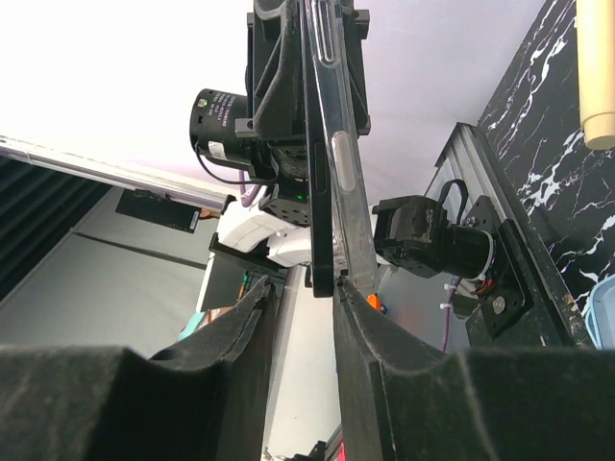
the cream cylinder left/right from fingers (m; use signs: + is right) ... +0.26
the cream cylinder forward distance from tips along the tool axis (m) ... 0.29
